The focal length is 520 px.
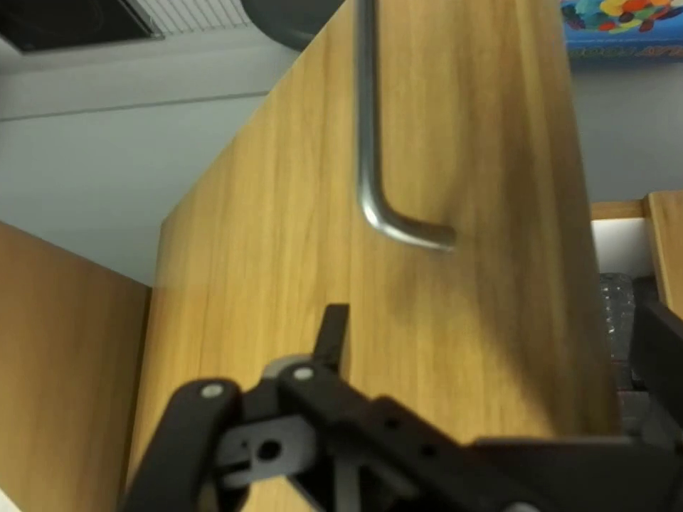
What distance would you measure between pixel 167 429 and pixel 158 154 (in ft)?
3.312

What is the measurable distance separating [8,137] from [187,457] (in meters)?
1.258

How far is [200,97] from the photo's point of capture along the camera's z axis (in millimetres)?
1033

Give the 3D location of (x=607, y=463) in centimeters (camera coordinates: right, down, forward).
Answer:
(4.6, 3.6, 8.7)

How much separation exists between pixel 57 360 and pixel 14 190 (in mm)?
841

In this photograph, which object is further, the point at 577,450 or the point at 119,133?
the point at 119,133

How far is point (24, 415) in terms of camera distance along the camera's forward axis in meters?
0.371

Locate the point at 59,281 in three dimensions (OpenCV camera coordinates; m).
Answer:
(-0.212, 0.020, 0.415)

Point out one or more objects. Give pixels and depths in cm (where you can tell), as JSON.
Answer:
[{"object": "wooden panel", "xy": [20, 320], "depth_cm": 37.6}, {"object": "wooden cabinet door", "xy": [269, 235]}]

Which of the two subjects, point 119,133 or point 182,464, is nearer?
point 182,464

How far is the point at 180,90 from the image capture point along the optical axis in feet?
3.432

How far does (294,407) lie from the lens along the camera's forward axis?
0.364 feet

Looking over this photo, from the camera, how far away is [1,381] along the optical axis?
0.355 m

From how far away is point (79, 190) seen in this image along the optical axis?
3.466 feet

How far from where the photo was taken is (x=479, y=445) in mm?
95

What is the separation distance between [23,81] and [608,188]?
116.7 cm

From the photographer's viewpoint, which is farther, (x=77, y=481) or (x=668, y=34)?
(x=668, y=34)

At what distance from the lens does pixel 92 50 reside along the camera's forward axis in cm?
106.2
